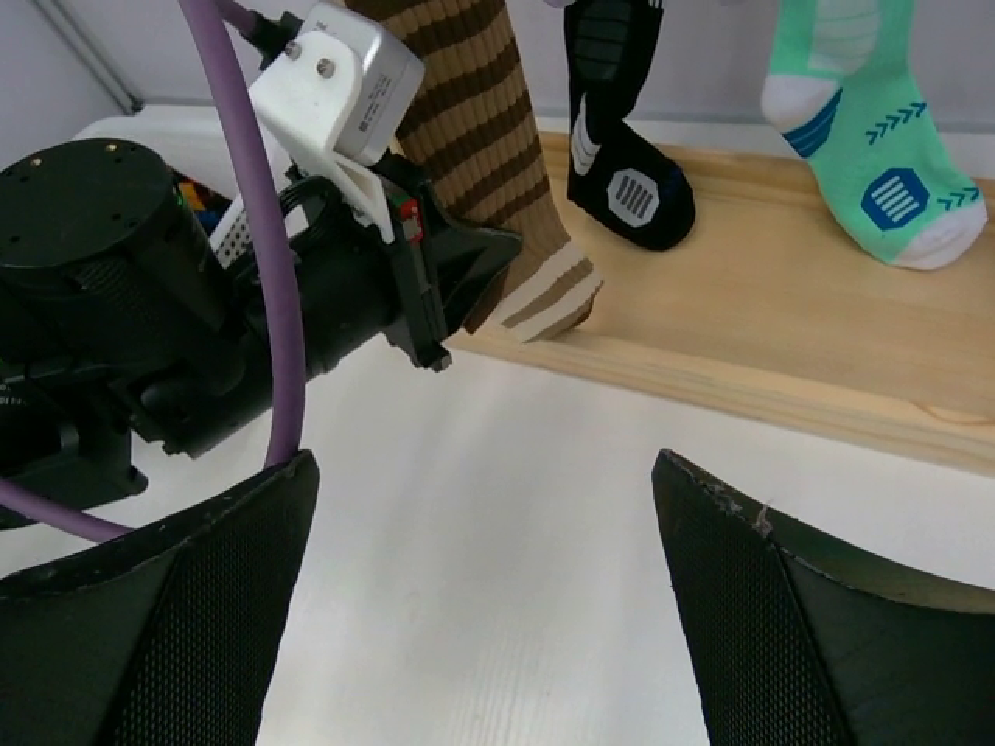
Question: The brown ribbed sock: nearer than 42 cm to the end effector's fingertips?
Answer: yep

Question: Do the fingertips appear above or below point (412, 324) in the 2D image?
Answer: below

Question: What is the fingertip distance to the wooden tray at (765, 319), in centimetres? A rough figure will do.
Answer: 44 cm

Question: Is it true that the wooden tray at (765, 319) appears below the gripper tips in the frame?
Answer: nope

